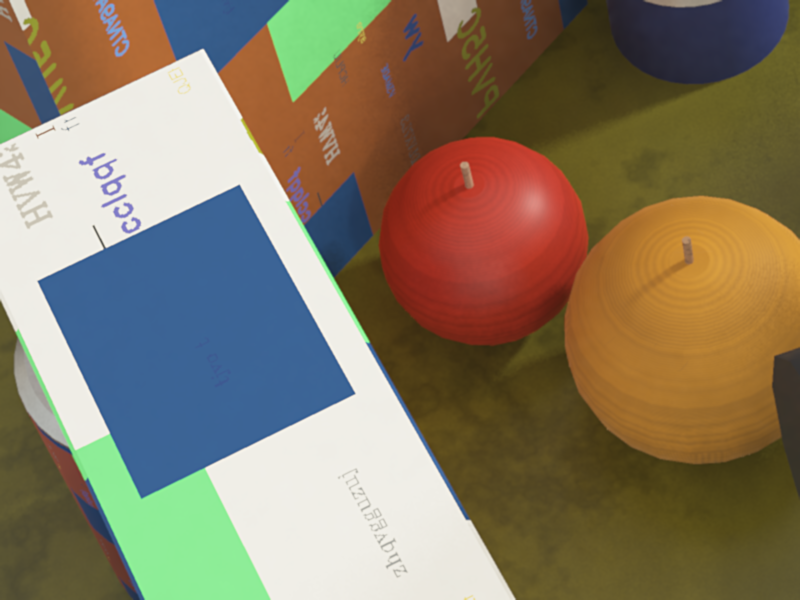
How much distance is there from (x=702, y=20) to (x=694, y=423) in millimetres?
159

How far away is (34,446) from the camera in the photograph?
0.846 metres

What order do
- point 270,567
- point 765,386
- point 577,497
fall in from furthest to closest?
point 577,497
point 765,386
point 270,567

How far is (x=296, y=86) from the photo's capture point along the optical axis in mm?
791

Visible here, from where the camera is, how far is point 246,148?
0.521m

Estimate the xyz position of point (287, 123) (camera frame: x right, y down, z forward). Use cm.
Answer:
(-3.4, -5.3, 79.6)

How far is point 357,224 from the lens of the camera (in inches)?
33.74

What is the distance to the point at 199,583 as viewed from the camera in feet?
1.537

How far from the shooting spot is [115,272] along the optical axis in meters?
0.509

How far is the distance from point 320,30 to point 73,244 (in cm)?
28.3

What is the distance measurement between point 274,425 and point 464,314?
321 millimetres

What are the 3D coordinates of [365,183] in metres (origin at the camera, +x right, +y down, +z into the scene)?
(-0.011, -0.037, 0.849)

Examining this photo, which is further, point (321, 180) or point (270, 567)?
point (321, 180)

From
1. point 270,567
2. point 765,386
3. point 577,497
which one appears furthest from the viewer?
point 577,497

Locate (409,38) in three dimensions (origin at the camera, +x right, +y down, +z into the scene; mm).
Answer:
(3, -81, 828)

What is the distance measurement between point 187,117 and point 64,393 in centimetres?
6.5

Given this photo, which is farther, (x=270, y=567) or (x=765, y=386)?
(x=765, y=386)

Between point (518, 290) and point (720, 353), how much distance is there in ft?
0.250

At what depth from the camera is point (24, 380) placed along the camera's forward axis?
2.383ft

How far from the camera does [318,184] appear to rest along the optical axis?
827 millimetres

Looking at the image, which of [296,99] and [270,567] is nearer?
[270,567]

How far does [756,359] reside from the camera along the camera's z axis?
74.8 centimetres

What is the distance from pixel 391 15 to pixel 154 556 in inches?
14.45
